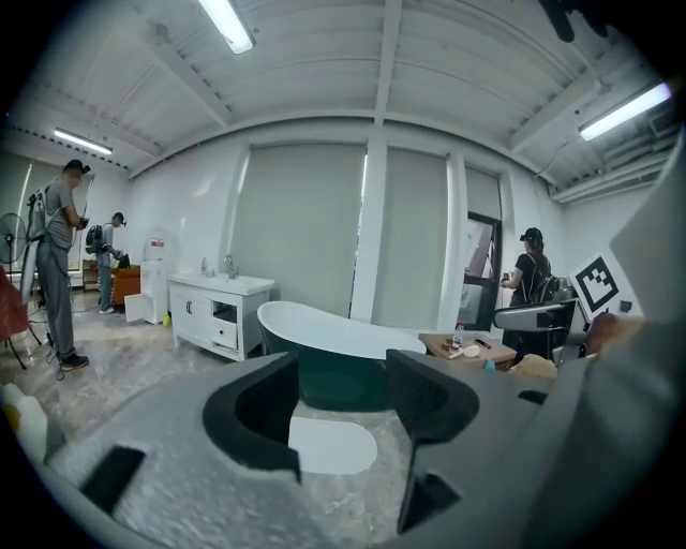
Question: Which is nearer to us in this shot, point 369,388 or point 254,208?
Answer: point 369,388

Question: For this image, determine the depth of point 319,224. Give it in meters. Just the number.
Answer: 1.68

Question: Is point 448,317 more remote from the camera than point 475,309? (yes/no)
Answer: no

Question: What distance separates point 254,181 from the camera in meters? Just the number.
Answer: 1.72

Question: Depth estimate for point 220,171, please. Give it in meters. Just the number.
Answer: 1.60

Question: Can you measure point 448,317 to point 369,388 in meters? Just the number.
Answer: 1.12

